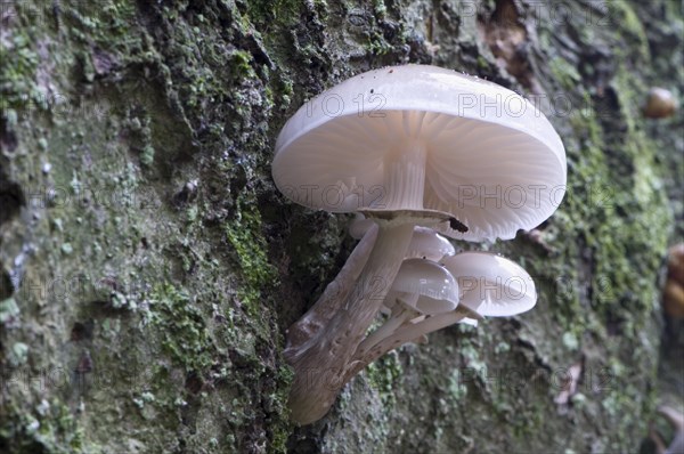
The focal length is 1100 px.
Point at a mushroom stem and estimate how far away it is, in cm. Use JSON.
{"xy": [344, 327], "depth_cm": 22.6}
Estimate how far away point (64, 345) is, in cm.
19.1
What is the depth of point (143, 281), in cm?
20.4
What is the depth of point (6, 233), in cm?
18.3
